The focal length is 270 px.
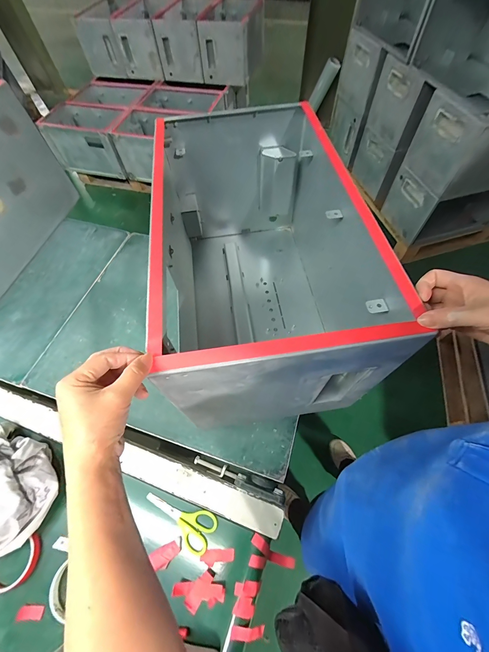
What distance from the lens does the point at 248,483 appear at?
488 mm

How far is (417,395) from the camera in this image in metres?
1.178

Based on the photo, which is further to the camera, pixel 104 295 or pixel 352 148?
pixel 352 148

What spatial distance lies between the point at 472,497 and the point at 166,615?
235 mm

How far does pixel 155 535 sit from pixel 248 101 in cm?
281.9

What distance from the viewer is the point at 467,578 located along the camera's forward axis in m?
0.166

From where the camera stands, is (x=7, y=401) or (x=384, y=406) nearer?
(x=7, y=401)

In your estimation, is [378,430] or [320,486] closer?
[320,486]

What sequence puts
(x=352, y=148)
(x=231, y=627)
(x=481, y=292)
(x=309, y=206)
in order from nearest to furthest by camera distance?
(x=481, y=292)
(x=231, y=627)
(x=309, y=206)
(x=352, y=148)

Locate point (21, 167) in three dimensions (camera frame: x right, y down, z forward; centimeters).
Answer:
(-59.0, -41.9, 72.7)

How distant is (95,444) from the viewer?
210mm

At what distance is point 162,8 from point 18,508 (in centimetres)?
289.8

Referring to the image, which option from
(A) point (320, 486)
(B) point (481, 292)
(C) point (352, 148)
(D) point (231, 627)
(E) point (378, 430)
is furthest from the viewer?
(C) point (352, 148)

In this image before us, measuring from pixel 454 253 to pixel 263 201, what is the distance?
1609 mm

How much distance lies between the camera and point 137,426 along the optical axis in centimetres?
55.7

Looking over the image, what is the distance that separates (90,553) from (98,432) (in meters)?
0.077

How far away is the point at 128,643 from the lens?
16.8 centimetres

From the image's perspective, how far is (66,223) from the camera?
85.2cm

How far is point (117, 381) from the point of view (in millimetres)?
237

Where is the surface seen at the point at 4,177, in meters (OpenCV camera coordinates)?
(-0.608, -0.375, 0.694)

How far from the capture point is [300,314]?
2.196ft

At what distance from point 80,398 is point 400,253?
1.769 metres

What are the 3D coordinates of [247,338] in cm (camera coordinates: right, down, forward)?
(0.7, 2.8, 62.3)
